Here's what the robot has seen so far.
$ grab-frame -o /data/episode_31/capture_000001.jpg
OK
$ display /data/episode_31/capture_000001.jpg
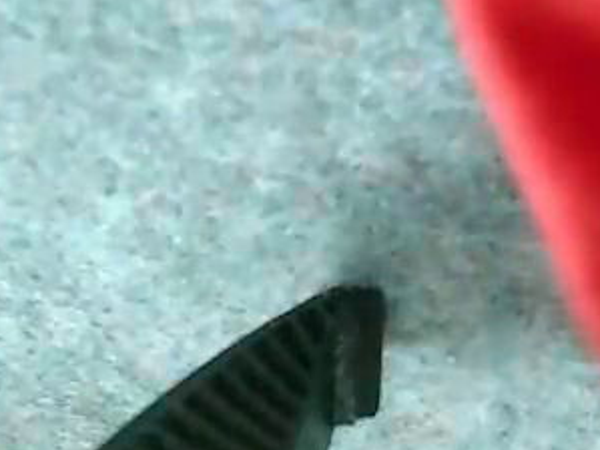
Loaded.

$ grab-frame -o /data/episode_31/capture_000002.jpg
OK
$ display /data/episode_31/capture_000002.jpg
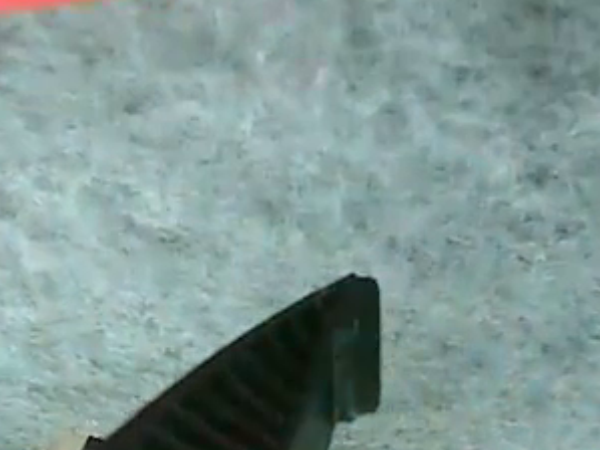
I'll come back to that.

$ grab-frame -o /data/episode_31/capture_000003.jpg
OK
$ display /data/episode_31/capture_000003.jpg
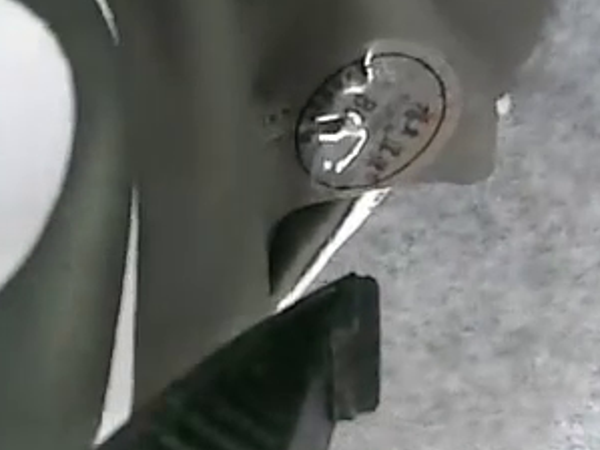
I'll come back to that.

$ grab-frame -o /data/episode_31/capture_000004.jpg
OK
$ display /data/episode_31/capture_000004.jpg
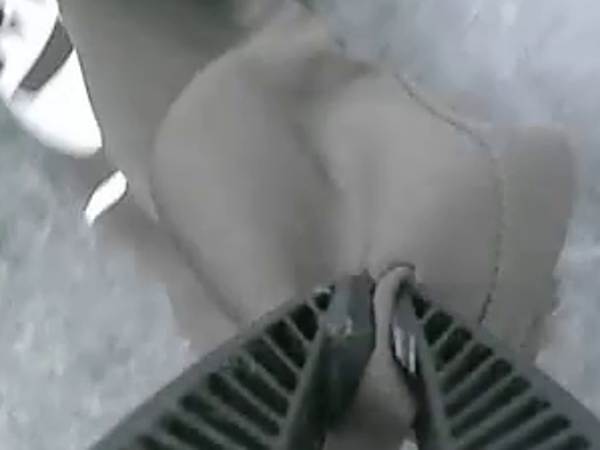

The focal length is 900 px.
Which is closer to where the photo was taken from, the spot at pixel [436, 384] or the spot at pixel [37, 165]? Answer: the spot at pixel [436, 384]
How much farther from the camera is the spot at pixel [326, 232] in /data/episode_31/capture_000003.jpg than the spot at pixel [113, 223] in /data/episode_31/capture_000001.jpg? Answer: 2.6 inches
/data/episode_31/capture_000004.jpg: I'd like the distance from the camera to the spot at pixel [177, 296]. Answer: 12.2 inches
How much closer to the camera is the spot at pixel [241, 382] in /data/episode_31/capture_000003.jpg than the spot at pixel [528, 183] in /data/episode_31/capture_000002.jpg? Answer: 1.3 inches
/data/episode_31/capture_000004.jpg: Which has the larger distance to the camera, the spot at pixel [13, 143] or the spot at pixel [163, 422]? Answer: the spot at pixel [13, 143]
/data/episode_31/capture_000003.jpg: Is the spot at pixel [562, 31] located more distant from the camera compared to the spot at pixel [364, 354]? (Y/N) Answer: Y
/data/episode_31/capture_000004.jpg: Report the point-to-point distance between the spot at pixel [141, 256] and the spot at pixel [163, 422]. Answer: 8.4 inches
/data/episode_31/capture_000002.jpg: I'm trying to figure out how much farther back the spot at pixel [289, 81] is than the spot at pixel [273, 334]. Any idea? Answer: 0.9 inches
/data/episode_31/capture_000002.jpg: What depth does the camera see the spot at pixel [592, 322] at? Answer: 6.4 inches
